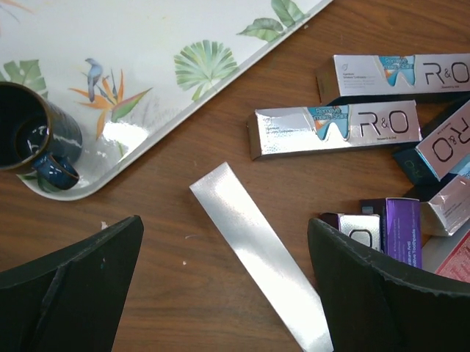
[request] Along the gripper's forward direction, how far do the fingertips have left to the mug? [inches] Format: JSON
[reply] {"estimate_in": 3.3}
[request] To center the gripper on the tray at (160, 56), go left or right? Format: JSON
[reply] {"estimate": "left"}
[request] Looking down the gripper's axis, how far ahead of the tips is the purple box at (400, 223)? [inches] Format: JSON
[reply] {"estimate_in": 3.0}
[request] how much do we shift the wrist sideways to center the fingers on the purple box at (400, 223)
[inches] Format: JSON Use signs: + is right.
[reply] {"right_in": 6.8}
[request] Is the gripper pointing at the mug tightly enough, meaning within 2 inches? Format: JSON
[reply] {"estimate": false}
